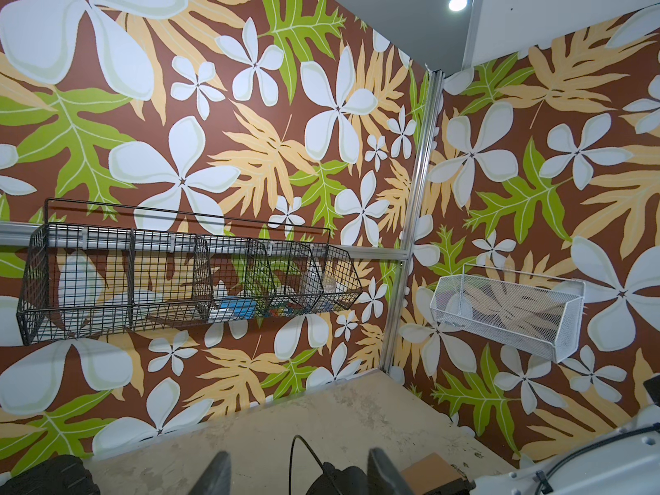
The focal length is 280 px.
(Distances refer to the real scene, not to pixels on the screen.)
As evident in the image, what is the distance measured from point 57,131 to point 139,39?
18.5 centimetres

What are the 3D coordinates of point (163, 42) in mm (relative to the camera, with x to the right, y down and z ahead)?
(-278, -320, 434)

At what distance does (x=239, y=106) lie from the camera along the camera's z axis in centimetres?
53.4

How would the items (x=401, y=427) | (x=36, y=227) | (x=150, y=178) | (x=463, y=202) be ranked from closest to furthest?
(x=36, y=227) → (x=150, y=178) → (x=401, y=427) → (x=463, y=202)

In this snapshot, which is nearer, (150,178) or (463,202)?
(150,178)

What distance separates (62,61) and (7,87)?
2.94 inches

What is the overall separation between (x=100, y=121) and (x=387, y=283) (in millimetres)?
840

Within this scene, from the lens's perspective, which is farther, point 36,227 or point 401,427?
point 401,427

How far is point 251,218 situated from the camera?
0.597 meters

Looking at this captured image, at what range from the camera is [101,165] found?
1.343 ft

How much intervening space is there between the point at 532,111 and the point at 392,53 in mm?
378

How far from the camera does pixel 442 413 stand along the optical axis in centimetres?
86.4

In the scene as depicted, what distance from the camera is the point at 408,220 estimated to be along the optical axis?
0.956 meters

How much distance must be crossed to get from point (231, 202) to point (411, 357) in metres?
0.754

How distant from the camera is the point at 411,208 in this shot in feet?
3.119

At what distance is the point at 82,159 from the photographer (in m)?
0.393

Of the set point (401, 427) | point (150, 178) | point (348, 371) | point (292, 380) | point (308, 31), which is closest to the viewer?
point (150, 178)

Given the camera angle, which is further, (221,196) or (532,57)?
(532,57)

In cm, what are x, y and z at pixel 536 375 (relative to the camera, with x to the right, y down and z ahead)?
(47.8, 28.0, 69.9)

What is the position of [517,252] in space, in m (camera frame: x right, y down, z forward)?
(0.461, 0.010, 0.732)

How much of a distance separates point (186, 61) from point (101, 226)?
302mm

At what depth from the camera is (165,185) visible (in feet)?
1.559

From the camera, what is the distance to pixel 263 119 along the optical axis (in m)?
0.571
